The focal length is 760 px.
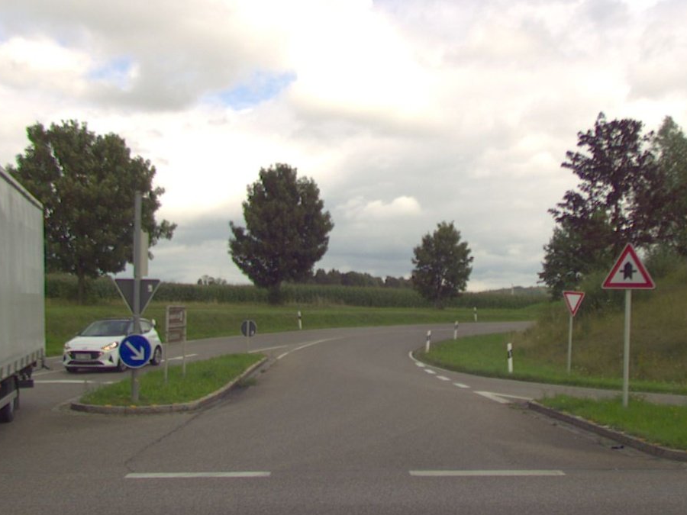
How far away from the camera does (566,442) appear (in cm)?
994

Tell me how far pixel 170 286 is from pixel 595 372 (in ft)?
161

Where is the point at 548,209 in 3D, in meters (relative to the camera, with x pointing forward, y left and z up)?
(36.87, -9.89, 2.21)

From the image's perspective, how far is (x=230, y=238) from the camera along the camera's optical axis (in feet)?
196

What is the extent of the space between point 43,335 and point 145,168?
32842mm

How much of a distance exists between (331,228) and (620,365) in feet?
120

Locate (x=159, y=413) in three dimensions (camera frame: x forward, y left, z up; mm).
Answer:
(13022, 3171, -2635)

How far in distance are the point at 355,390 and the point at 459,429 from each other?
6762 millimetres

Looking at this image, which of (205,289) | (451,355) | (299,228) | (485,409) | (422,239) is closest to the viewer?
(485,409)

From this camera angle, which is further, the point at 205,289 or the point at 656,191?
the point at 205,289

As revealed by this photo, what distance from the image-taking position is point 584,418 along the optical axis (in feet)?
39.6

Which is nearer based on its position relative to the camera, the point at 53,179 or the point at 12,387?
the point at 12,387

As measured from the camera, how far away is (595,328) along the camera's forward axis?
2977 centimetres

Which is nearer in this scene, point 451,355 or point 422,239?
point 451,355

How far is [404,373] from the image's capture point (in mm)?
24548

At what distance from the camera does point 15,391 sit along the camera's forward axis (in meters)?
11.7

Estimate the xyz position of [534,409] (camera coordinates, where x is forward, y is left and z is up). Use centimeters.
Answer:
(1414, -359, -277)

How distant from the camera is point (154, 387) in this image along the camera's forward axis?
50.8 ft

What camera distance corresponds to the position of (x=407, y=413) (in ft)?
43.7

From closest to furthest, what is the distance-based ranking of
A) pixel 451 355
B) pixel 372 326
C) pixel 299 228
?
pixel 451 355
pixel 372 326
pixel 299 228

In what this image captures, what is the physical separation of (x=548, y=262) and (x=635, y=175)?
43574mm

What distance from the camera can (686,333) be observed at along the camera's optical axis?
25.6 m

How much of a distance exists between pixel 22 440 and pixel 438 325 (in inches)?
1905
